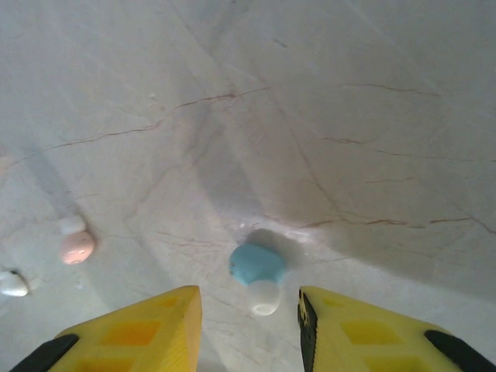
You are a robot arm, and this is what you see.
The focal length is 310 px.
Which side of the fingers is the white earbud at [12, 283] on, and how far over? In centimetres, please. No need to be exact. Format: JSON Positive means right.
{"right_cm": -17}
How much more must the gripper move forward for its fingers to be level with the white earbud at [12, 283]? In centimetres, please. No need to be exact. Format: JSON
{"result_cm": 9}
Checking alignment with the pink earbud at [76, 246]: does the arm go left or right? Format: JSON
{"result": "left"}
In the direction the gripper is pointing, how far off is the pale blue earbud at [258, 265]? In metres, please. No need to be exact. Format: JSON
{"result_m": 0.02}
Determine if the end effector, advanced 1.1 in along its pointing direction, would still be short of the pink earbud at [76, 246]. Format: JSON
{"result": true}
